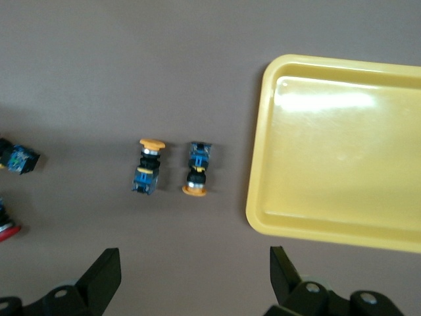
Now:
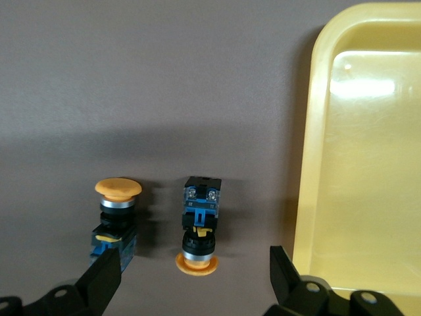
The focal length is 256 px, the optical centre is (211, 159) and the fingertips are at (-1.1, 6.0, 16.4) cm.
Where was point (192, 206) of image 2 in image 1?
[194, 154]
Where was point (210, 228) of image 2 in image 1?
[203, 168]
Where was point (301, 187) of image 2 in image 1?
[254, 149]
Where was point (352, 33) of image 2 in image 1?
[285, 67]
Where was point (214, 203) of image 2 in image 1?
[207, 154]
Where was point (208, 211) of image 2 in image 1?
[203, 158]
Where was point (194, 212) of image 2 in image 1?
[195, 158]
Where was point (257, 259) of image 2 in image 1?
[230, 194]
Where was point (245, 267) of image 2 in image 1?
[222, 198]
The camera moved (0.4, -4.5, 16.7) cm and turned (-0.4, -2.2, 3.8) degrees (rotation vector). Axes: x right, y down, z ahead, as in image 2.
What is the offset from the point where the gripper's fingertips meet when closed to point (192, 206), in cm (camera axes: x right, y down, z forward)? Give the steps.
In image 1: (194, 154)
Lens distortion: small
Corrected for the turn = (194, 154) rotated by (0.4, 2.2, -3.8) degrees = (203, 153)
Parallax in y = 153 - 206 = -53 px
Pixels from centre = 153 - 159 = -6 px
Depth = (focal length * move down - pixels from centre * move ahead) / parallax = (256 * (-4.5) - (-6) * 16.7) / (-53) = (-1152 - (-100.2)) / (-53) = -1051.8 / (-53) = 19.8 cm
Right of the camera = (x - centre x) * depth / focal length = (192 - 211) * 19.8 / 256 = -1.5 cm
Down from the camera = (y - centre y) * depth / focal length = (206 - 159) * 19.8 / 256 = 3.6 cm
From the fingertips = (right, down, depth) - fingertips = (-1.5, 3.6, 19.8) - (-1.1, 6.0, 16.4) = (-0.4, -2.4, 3.4) cm
If I closed now, would that point be between the fingertips? no
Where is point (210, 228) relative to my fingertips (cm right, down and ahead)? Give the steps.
In image 1: (203, 168)
Lens distortion: small
Corrected for the turn = (203, 168) rotated by (0.4, 2.2, -3.8) degrees = (213, 166)
Parallax in y = 166 - 228 = -62 px
Pixels from centre = 166 - 159 = 7 px
Depth = (focal length * move down - pixels from centre * move ahead) / parallax = (256 * (-4.5) - 7 * 16.7) / (-62) = (-1152 - 116.9) / (-62) = -1268.9 / (-62) = 20.5 cm
Right of the camera = (x - centre x) * depth / focal length = (210 - 211) * 20.5 / 256 = -0.1 cm
Down from the camera = (y - centre y) * depth / focal length = (228 - 159) * 20.5 / 256 = 5.5 cm
From the fingertips = (right, down, depth) - fingertips = (-0.1, 5.5, 20.5) - (-1.1, 6.0, 16.4) = (1.0, -0.5, 4.1) cm
If I closed now, would that point be between the fingertips? no
